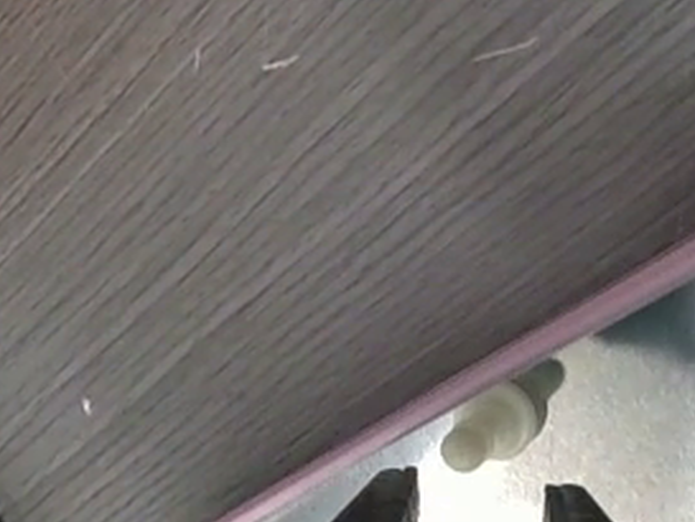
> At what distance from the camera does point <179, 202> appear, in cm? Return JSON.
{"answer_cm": 22.3}
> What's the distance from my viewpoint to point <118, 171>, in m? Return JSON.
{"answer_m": 0.230}
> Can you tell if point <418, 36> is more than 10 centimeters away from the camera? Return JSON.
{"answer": true}
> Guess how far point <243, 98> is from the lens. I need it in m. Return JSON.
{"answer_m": 0.212}
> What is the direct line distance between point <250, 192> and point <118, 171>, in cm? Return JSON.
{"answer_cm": 3.4}
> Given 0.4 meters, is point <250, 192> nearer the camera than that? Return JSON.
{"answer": true}
